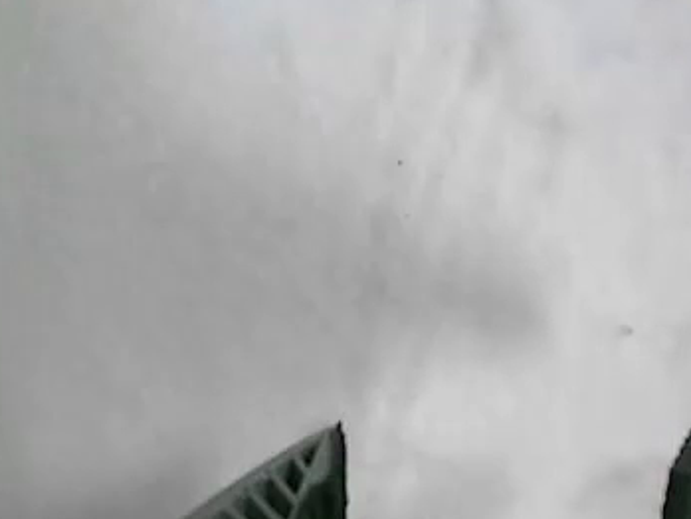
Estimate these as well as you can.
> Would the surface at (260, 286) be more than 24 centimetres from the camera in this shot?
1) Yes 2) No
2)
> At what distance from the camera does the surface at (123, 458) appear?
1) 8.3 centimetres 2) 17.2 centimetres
2)
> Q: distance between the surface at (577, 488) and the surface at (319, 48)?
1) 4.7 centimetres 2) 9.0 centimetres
2)
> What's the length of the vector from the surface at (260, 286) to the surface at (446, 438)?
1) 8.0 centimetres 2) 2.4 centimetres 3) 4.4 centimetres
3)
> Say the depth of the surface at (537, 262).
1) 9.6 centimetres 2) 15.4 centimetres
2)
